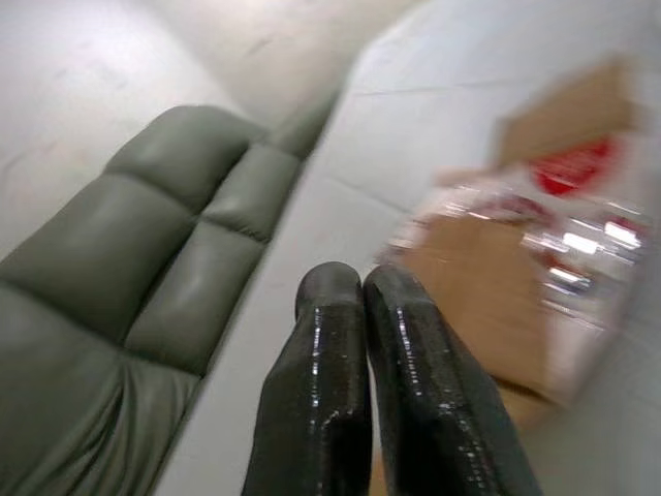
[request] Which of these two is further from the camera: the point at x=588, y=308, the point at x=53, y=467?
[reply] It would be the point at x=53, y=467.
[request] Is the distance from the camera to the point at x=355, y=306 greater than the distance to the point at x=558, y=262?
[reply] no
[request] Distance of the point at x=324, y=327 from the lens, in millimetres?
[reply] Maybe 69 mm.
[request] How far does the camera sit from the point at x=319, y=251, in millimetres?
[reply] Roughly 285 mm from the viewpoint.
